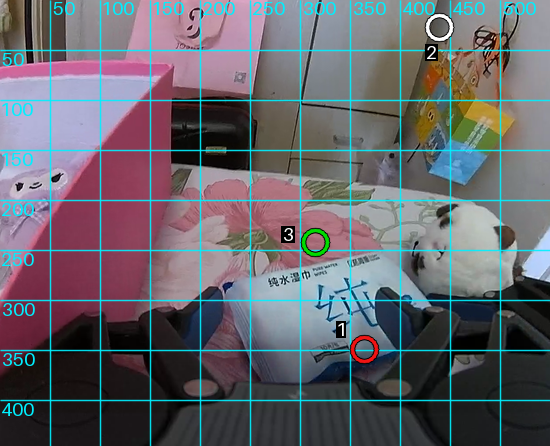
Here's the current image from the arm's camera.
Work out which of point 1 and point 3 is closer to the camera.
point 1
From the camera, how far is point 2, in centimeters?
about 75.5 cm
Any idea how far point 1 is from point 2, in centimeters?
about 97.7 cm
